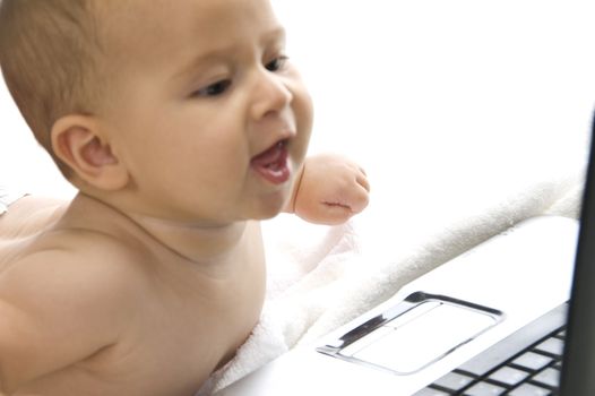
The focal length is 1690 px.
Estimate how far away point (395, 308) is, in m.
0.76
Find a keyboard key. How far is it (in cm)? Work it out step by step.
Pixel: (509, 376)
Edge pixels: (489, 377), (528, 375)
Size in pixels = sqrt((528 - 489)^2 + (377 - 375)^2) = 39 px
Physical size: about 1.6 cm
Distance = focal length * physical size / size in pixels = 1690 * 1.6 / 39 = 69.3 cm
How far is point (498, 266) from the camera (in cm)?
78.4
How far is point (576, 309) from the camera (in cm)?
51.5
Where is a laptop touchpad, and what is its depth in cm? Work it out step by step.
Pixel: (417, 334)
Edge pixels: (336, 356), (497, 311)
Size in pixels = sqrt((497 - 336)^2 + (356 - 311)^2) = 167 px
Physical size: about 7.2 cm
Distance = focal length * physical size / size in pixels = 1690 * 7.2 / 167 = 72.9 cm
